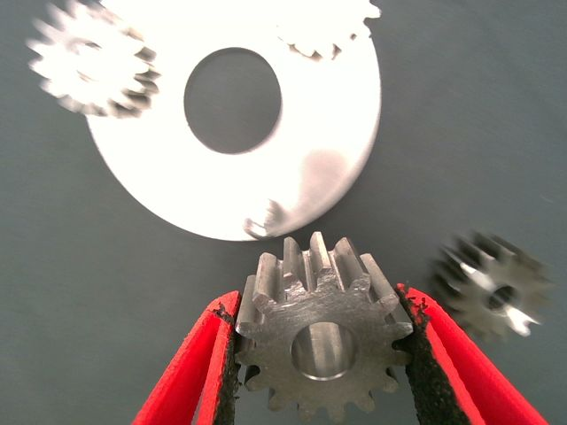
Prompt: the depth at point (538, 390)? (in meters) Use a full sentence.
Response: Point (538, 390) appears at a camera distance of 0.216 m.

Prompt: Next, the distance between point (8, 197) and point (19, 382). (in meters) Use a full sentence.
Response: A straight line from point (8, 197) to point (19, 382) would be 0.118 m long.

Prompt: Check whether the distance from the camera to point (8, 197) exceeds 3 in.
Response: Yes.

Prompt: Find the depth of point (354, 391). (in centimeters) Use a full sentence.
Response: Relative to the camera, point (354, 391) sits at a depth of 8.2 cm.

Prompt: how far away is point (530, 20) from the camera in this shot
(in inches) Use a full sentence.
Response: Relative to the camera, point (530, 20) sits at a depth of 6.2 in.

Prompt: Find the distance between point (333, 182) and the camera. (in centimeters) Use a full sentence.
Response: From the viewpoint of this photo, point (333, 182) is 17.0 cm away.

